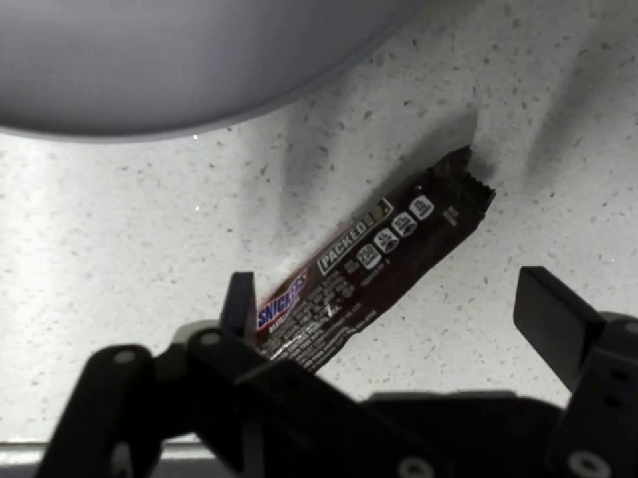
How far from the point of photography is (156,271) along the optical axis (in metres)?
0.19

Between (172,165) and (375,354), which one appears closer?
(172,165)

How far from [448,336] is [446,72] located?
0.409ft

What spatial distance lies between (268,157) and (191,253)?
0.165ft

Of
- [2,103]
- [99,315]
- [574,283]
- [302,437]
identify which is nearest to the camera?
[302,437]

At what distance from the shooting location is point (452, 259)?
0.22m

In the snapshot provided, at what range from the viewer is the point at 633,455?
0.238 feet

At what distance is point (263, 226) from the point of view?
0.19 meters

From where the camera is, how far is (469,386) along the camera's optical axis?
10.16 inches

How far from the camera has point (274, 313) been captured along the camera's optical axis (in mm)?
196

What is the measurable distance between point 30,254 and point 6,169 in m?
0.03

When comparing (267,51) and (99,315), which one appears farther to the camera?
(99,315)

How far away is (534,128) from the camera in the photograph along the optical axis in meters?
0.19

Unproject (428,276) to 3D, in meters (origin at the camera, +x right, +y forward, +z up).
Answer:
(0.048, 0.219, -0.017)

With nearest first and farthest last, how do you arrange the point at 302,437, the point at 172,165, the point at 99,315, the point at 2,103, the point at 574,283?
the point at 302,437 → the point at 2,103 → the point at 172,165 → the point at 99,315 → the point at 574,283

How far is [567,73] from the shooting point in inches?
7.31

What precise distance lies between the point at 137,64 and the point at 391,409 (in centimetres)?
12.6

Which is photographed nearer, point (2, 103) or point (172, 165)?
point (2, 103)

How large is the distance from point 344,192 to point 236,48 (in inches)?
2.69

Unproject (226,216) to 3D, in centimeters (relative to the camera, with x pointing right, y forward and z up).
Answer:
(-3.6, 18.8, 0.9)

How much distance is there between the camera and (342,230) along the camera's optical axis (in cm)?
20.0

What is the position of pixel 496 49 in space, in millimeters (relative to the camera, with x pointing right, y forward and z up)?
(63, 176, 68)
